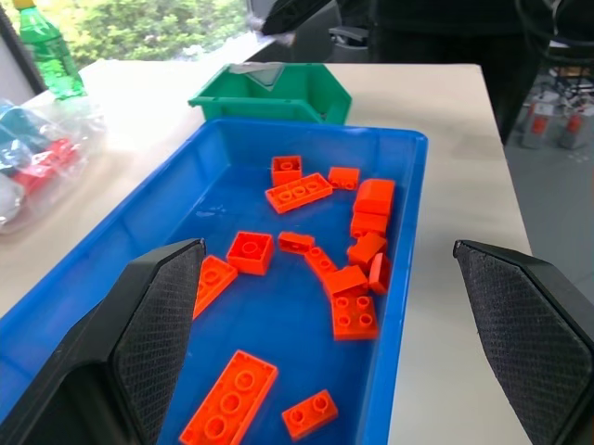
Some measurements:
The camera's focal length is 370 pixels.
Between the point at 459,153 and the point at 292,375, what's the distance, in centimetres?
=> 31.6
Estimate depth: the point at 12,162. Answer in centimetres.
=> 36.1
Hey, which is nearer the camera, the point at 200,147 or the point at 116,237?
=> point at 116,237
